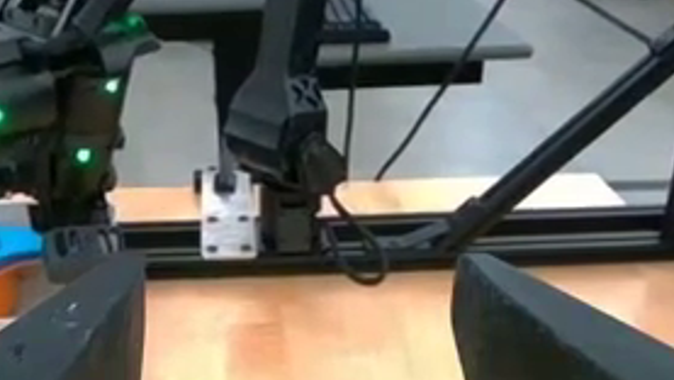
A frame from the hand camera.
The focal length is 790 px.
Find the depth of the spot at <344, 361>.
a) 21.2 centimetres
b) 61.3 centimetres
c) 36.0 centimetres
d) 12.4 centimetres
b) 61.3 centimetres
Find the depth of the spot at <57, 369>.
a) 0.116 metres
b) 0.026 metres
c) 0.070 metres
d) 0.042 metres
c) 0.070 metres
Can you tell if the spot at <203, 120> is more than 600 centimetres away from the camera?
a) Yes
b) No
b) No
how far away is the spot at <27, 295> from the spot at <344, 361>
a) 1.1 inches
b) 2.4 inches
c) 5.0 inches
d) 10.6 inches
d) 10.6 inches
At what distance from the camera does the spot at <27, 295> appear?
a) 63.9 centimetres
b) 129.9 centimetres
a) 63.9 centimetres
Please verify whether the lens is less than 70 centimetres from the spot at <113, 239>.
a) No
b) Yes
b) Yes
